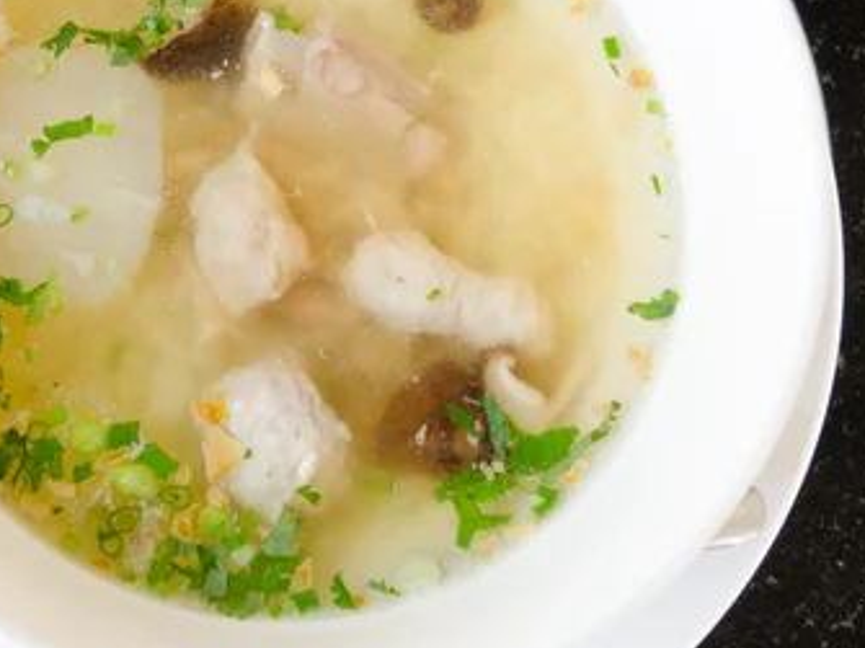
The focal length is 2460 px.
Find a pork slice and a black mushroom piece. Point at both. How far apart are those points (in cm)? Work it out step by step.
Pork slice: pixel (440, 293), depth ~ 38.9 cm
Black mushroom piece: pixel (432, 422), depth ~ 38.9 cm
Gap in the image plane ~ 2.0 cm
Depth gap = 38.9 - 38.9 = 0.0 cm
Total distance = sqrt(gap in the image plane**2 + depth gap**2) = sqrt(2.0**2 + 0.0**2) = 2.0 cm
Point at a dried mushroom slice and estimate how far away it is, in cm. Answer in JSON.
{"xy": [207, 40], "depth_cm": 39.2}
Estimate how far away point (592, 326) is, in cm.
39.4
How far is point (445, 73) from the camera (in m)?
0.403
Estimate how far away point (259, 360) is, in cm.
38.9
